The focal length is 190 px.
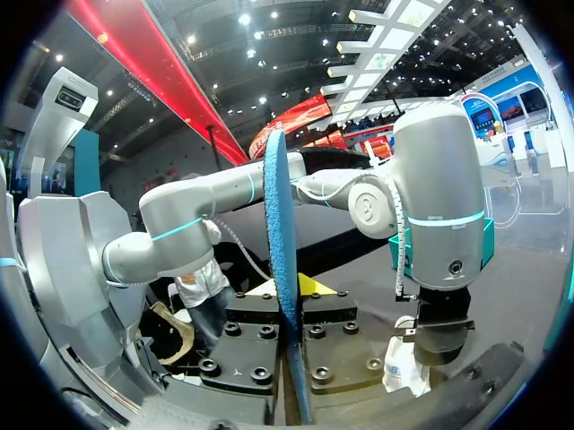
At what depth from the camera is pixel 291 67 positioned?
5.157 m

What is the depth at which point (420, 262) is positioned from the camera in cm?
16.2

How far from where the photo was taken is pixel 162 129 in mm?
5191

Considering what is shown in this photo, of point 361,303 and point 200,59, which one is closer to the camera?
point 361,303

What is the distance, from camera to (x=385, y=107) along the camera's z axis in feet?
22.909

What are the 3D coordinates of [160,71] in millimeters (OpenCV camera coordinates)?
(-3185, -3379, 2988)

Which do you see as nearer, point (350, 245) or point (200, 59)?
point (350, 245)

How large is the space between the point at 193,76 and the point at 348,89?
577.2 centimetres

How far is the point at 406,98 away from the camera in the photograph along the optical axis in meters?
6.566

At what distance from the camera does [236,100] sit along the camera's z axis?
227.29 inches

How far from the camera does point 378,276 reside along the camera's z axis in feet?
2.366

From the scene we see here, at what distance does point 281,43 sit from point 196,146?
4.464 meters

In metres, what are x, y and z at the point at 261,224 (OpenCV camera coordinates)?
(-0.389, 0.245, 2.653)

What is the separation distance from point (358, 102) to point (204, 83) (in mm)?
6067

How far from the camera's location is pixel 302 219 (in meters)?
2.671

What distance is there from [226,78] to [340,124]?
4842 mm

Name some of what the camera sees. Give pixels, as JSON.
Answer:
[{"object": "insole", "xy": [281, 260]}]

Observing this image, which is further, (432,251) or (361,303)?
(361,303)
